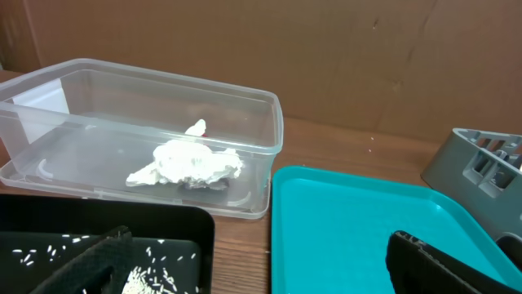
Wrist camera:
remaining stroke from the fingertips to the shallow black rectangular plastic tray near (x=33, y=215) (cm)	12.2
left or right from the gripper to the shallow black rectangular plastic tray	left
